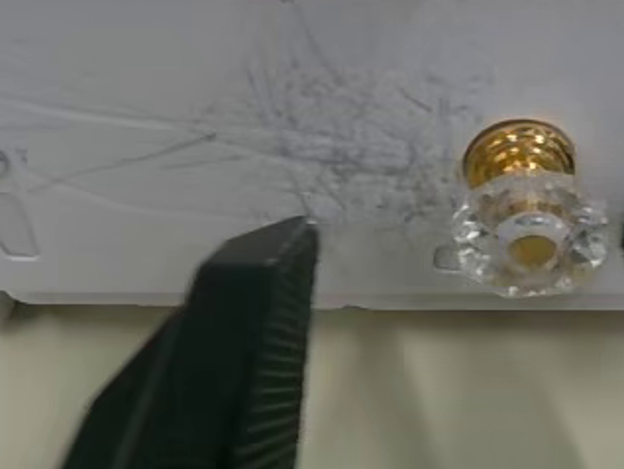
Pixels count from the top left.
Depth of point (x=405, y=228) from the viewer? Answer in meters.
0.109 m

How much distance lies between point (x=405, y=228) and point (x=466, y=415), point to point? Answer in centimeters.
2.7 cm

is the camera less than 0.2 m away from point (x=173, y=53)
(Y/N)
Y

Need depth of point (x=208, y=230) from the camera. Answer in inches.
4.3 in

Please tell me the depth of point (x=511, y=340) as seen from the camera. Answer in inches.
4.4 in

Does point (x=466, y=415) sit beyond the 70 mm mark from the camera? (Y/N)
Y

